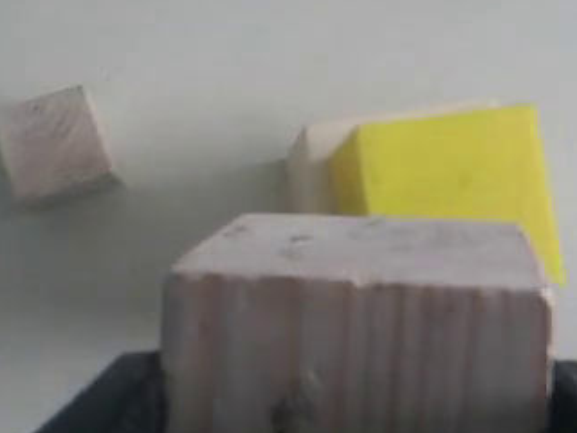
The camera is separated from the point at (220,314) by 10.5 centimeters.
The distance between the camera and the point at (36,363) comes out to 39.2 centimeters.
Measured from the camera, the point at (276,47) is 41.3 centimeters away.
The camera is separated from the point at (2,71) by 40.0 centimeters.
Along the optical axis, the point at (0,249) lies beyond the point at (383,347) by 29.1 centimeters.
